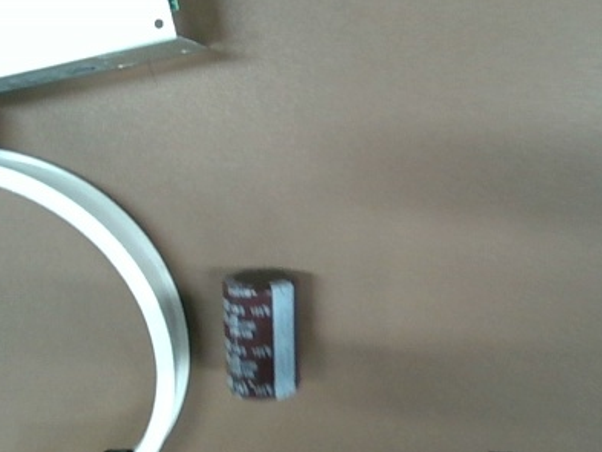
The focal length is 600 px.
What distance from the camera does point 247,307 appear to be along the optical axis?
224 millimetres

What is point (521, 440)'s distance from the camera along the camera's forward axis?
25.4 cm

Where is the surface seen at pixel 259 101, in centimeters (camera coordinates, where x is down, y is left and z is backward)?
(-4.8, 1.6, -23.5)

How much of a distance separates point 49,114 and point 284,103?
3.67 inches

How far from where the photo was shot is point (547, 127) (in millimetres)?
226

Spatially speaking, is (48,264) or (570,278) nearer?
(570,278)

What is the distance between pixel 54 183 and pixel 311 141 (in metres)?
0.10

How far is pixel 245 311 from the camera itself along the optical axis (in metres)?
0.22

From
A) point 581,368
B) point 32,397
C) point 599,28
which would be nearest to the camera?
point 599,28

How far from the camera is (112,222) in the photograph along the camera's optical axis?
9.24 inches

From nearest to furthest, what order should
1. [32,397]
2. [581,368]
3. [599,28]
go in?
[599,28] < [581,368] < [32,397]

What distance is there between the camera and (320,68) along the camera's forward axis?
23.0 cm

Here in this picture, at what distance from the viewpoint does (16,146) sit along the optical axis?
0.816ft

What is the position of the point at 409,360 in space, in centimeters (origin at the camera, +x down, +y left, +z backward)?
(5.8, -4.7, -25.1)

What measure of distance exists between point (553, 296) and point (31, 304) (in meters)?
0.22

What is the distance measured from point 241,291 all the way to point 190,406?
0.08m

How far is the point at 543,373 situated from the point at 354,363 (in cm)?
8.2

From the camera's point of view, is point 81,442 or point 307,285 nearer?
point 307,285

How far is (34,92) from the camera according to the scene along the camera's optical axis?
244 millimetres

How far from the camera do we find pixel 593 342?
241mm

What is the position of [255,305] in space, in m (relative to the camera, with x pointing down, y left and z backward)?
(0.030, 0.017, -0.223)

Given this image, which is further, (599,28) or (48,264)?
(48,264)

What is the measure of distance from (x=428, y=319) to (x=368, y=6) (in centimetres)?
12.6
